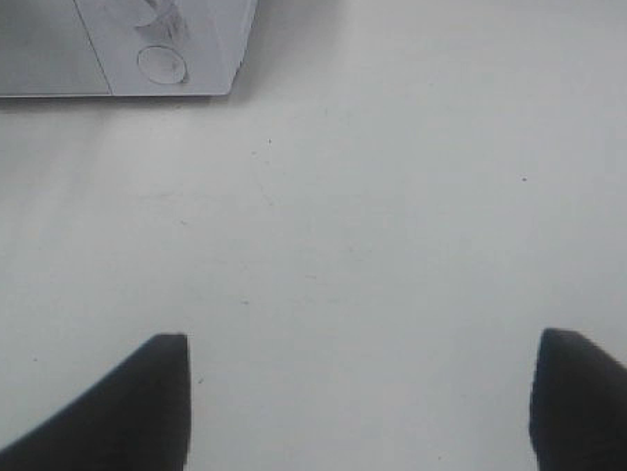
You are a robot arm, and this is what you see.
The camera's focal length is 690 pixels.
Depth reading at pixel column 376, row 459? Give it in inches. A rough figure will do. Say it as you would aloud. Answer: Fourteen inches.
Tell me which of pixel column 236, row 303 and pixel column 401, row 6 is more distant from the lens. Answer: Pixel column 401, row 6.
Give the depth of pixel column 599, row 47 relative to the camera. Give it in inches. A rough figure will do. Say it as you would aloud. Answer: Twenty-two inches.
